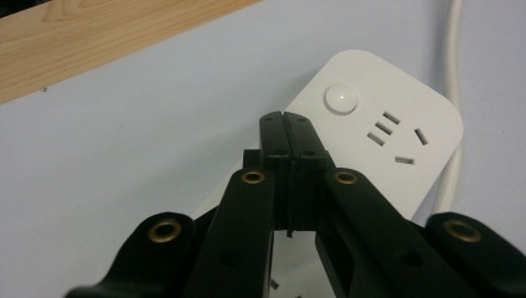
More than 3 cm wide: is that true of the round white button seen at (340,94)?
No

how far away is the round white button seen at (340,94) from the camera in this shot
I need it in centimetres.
I'd estimate 12.4 cm.

